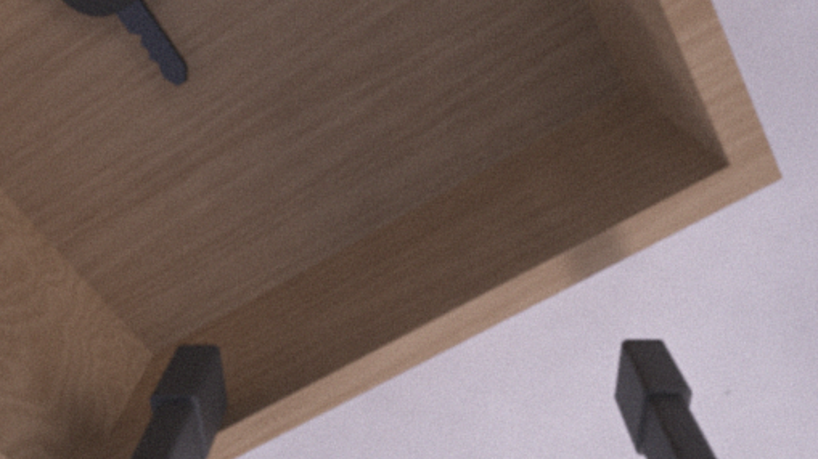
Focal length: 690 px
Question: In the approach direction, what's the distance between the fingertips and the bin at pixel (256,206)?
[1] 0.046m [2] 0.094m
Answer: [1]

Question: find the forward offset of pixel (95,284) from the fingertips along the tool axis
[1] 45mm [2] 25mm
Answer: [1]

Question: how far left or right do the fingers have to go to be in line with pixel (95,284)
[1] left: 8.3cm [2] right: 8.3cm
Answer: [1]

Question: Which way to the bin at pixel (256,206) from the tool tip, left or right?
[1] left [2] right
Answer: [1]

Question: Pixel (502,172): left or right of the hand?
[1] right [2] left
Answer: [1]

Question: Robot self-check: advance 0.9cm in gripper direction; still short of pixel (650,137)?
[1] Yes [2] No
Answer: [1]

